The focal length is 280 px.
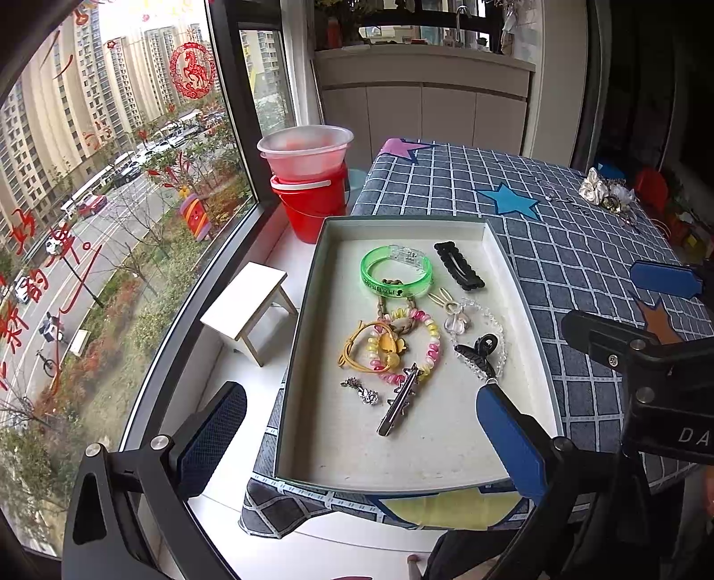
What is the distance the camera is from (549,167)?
52.3 centimetres

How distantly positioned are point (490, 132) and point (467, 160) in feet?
3.274

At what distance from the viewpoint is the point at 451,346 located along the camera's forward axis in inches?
9.41

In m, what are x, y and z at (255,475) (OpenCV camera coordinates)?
(-0.084, 0.137, 0.178)

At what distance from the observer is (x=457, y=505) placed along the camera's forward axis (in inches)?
6.01

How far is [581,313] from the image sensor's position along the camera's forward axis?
9.4cm

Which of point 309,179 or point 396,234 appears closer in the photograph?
point 396,234

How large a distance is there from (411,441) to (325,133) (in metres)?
1.269

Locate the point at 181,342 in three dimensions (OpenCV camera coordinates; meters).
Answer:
(-0.558, 0.116, 0.724)

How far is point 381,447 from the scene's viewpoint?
190 mm

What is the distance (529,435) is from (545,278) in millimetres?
293

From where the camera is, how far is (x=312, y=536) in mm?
540

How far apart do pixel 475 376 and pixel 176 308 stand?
92.2cm

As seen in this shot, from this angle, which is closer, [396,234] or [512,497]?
[512,497]

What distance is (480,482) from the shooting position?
163 mm

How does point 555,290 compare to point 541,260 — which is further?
point 541,260

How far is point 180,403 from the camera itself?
2.293ft

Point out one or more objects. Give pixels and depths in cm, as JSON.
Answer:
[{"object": "small white stool", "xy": [249, 308], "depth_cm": 78.3}, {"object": "black hair clip", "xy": [460, 265], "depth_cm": 29.6}, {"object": "shallow grey tray", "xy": [313, 276], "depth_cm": 27.2}, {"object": "pink basin", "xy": [306, 160], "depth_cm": 91.3}, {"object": "silver spiked clip", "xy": [399, 398], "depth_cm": 20.3}, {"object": "small charm", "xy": [361, 391], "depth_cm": 21.7}]
